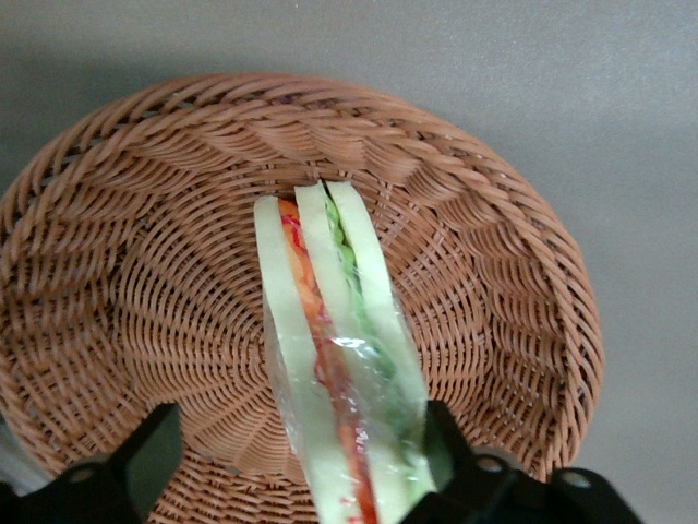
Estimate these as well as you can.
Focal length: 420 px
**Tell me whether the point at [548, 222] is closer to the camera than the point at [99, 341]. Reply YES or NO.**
YES.

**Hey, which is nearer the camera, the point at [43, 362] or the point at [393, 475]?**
The point at [393, 475].

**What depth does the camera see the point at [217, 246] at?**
214 mm.

